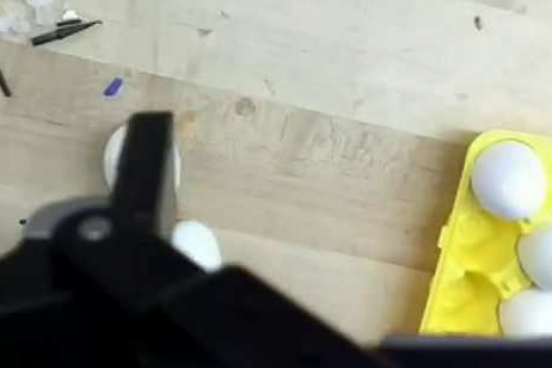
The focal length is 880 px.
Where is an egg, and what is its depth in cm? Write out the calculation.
Location: (507, 166)
Opposite edges: (508, 140), (508, 218)
Size in the image = 218 - 140 = 78 px
Actual size ≈ 4.6 cm
Depth = focal length * actual size / size in the image = 880 * 4.6 / 78 = 51.9 cm
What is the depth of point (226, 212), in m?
0.570
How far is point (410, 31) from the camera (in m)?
0.544
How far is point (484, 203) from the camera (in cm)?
53.1
